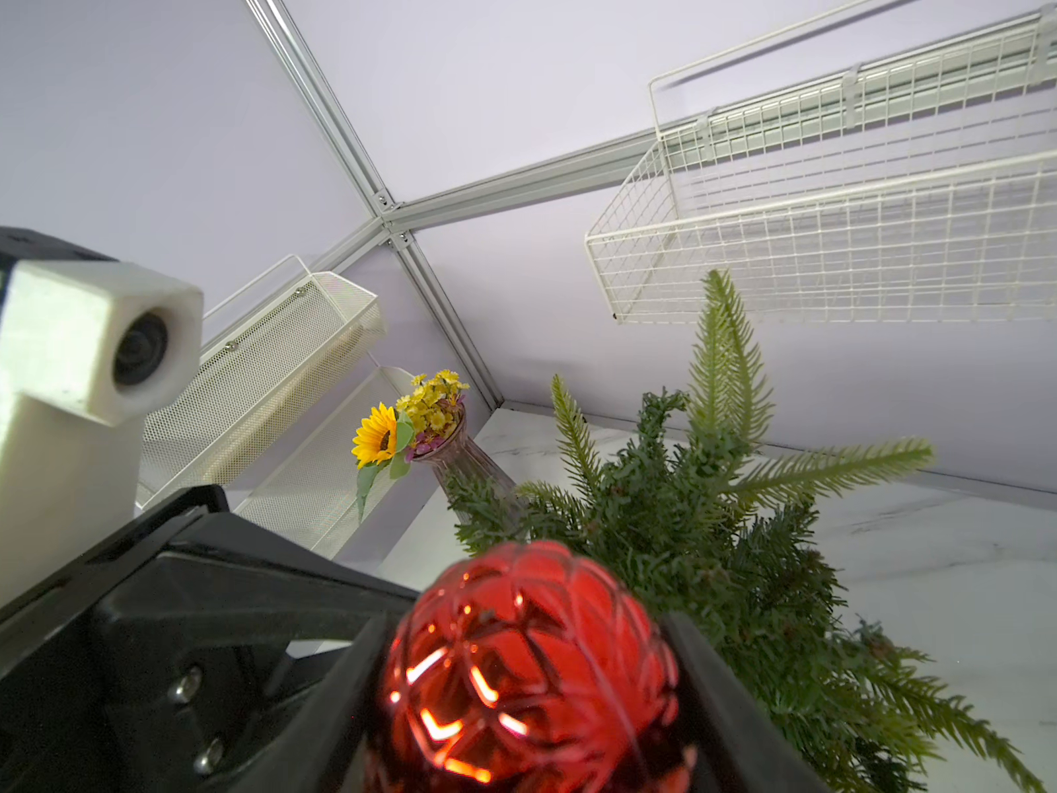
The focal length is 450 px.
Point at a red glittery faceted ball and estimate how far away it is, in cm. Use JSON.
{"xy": [528, 679], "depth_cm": 6.6}
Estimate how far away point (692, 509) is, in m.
0.174
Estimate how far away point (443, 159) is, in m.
0.602
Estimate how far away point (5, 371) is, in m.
0.093
